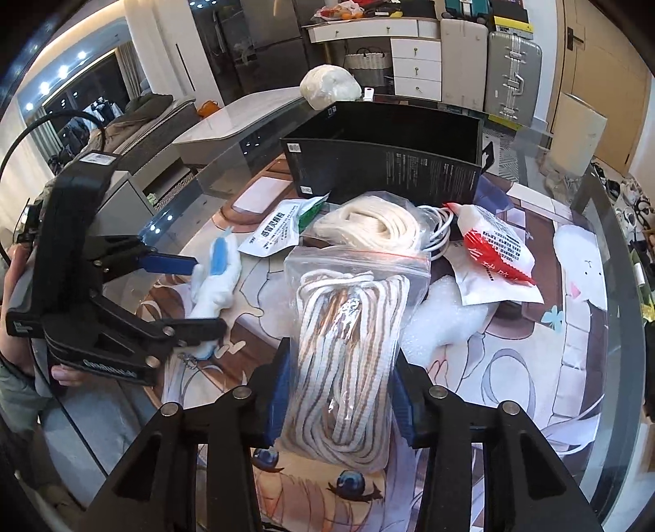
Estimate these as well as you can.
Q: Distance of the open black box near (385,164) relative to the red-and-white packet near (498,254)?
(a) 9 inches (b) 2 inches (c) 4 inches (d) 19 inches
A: c
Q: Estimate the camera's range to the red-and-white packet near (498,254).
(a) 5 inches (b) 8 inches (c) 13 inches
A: a
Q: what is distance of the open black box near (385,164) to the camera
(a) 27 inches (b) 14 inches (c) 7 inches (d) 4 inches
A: c
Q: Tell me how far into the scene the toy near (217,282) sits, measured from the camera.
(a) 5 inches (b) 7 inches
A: b
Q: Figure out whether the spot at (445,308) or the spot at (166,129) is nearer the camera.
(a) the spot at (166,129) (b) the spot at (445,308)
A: b
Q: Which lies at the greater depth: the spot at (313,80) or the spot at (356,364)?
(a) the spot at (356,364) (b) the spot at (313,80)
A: b
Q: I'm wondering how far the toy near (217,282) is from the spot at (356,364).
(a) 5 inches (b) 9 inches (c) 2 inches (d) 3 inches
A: a
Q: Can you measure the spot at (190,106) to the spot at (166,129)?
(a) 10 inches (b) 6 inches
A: a
